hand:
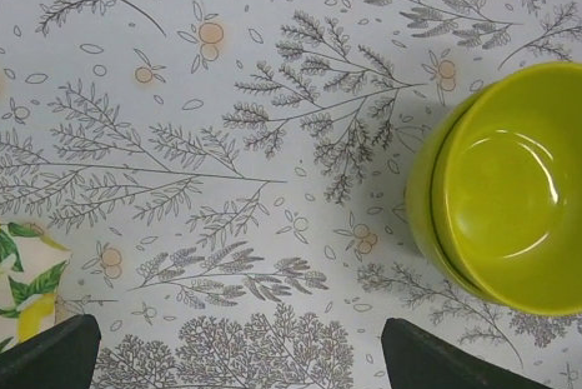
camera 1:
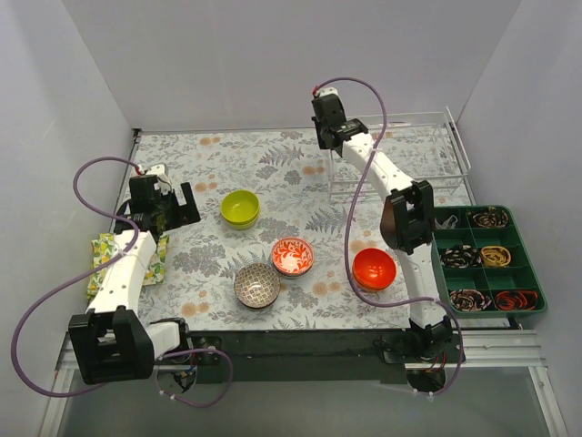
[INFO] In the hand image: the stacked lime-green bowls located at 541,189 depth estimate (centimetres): 26.3
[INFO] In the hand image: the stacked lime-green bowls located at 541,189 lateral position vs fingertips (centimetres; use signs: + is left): -16.2
